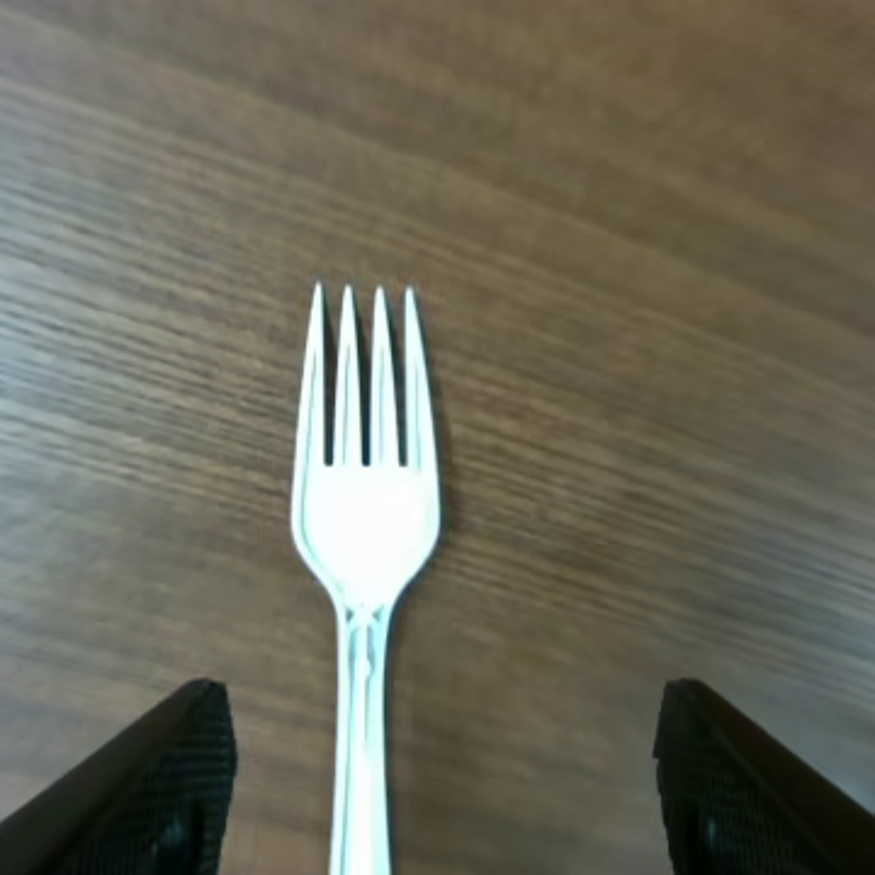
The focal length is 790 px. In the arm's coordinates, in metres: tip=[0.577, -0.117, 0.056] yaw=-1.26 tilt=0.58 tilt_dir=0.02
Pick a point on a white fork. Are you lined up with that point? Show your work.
White fork: pixel (363, 499)
Going straight down, the gripper lands at: (390, 638)
Offset right in the picture ≈ -0.006 m
Offset up in the picture ≈ 0.027 m
Picture right, in the arm's axes = (cos(yaw), sin(yaw)) = (cos(-1.26), sin(-1.26)) = (0.306, -0.952)
Picture up, in the arm's axes = (-sin(yaw), cos(yaw)) = (0.952, 0.306)
Move = offset right × picture right + offset up × picture up = -0.006 × (0.306, -0.952) + 0.027 × (0.952, 0.306) = (0.024, 0.014) m
New position = tip + move = (0.577, -0.117) + (0.024, 0.014) = (0.601, -0.103) m
Length of the move = √(0.024² + 0.014²) = 0.028 m
Lined up (within 0.02 m)? 0.028 ≥ 0.02, so no
